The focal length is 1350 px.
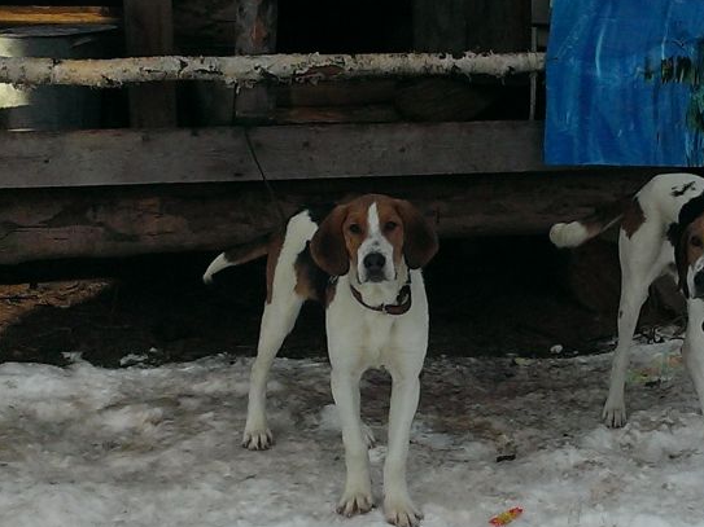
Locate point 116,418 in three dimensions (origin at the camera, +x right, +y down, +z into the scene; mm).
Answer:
(-975, 651, 5875)

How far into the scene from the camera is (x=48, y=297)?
7.48m

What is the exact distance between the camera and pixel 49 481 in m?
5.26

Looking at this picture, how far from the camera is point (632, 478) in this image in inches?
203

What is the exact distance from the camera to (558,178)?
7.17 m

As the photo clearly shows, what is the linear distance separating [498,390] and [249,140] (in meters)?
1.68

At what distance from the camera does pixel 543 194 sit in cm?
716

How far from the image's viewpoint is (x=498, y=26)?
8.20 m

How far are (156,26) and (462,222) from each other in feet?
6.09

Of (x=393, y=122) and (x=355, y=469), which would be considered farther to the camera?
(x=393, y=122)

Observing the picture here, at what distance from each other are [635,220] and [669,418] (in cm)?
88

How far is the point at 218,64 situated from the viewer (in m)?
6.29

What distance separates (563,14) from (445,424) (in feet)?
7.07

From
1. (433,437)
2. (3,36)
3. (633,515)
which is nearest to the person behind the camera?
(633,515)

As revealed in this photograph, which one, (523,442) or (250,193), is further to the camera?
(250,193)

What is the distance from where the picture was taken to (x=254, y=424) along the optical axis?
5606 millimetres

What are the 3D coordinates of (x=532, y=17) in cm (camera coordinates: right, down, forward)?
(91, -124, 671)

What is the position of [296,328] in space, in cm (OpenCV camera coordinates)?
(-28, 34, 726)

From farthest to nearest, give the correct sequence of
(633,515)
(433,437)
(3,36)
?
(3,36), (433,437), (633,515)

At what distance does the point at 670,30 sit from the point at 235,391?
2.83 metres

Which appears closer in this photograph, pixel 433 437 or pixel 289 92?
pixel 433 437

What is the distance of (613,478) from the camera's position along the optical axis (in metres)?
5.17

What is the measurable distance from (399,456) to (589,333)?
2.48 m
